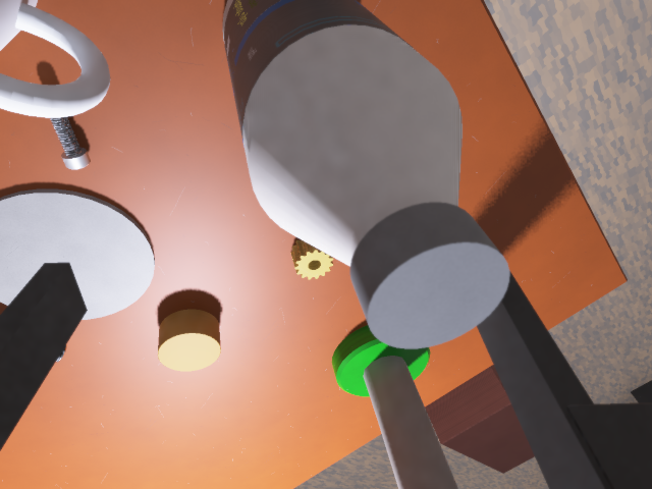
What's the as-the-crow-flies distance from the coaster at (78, 239) to the cylinder at (188, 340)?
[A] 10.2 cm
[B] 4.8 cm
[C] 21.4 cm
A
The gear at (310, 260) vs the bolt at (69, 145), which is nearer the lens?
[A] the bolt
[B] the gear
A
Can you estimate how far the bottle at (363, 162) is from the bolt at (69, 145)?
[A] 29.5 cm
[B] 19.5 cm
[C] 12.9 cm
B
How far do you reckon the gear at (310, 260) is from point (468, 409)?
[A] 82.1 cm
[B] 178.0 cm
[C] 386.2 cm
[D] 837.8 cm
B
How far is point (186, 295) from me, looking through this camera?
[A] 104.2 cm
[B] 33.0 cm
[C] 58.6 cm
[D] 185.4 cm
B
Answer this for the image: the coaster at (78, 239) closer to the camera than the bottle at (363, 162)?
[A] Yes
[B] No
B
